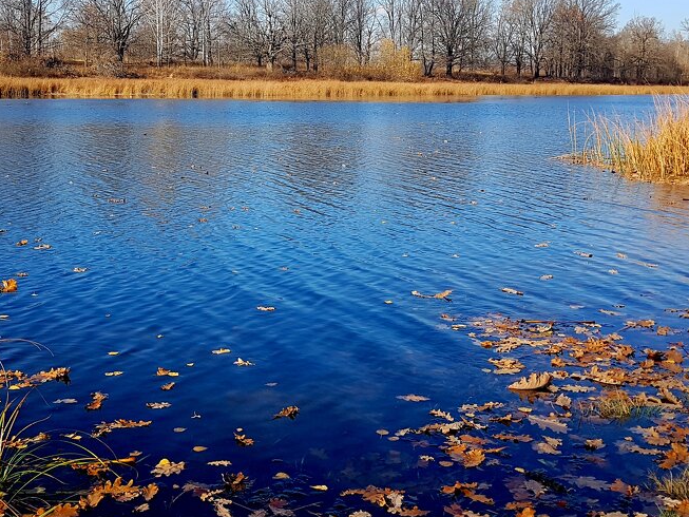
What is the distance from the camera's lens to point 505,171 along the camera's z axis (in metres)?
23.8

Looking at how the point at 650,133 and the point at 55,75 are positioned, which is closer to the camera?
the point at 650,133

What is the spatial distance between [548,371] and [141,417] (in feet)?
13.1

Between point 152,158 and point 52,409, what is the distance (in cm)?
1850

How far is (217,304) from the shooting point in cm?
984

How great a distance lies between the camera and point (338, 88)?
2414 inches

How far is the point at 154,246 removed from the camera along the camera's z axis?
12.8 m

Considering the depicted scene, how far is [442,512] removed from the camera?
17.1 ft

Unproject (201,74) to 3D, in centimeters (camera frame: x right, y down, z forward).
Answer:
(-1445, -1851, 7605)

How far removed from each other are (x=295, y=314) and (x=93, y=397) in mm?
3300

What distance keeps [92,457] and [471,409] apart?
3281 millimetres

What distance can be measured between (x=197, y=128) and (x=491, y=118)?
17981 millimetres

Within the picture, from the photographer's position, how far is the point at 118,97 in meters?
55.0

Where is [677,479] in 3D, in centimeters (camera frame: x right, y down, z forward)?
(232, 155, 570)

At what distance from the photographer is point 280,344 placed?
8.50 meters

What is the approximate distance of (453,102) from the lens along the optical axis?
2342 inches

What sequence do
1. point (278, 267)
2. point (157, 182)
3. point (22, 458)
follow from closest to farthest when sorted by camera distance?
point (22, 458) → point (278, 267) → point (157, 182)

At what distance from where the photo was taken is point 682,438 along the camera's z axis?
644 centimetres

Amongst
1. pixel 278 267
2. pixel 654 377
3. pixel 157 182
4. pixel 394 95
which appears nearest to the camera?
pixel 654 377

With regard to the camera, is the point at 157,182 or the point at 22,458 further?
the point at 157,182

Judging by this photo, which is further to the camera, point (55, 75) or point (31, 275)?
point (55, 75)

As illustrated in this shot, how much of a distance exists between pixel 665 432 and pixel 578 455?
0.91 meters

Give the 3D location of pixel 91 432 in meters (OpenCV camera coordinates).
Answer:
(-2.08, 1.43, 6.13)
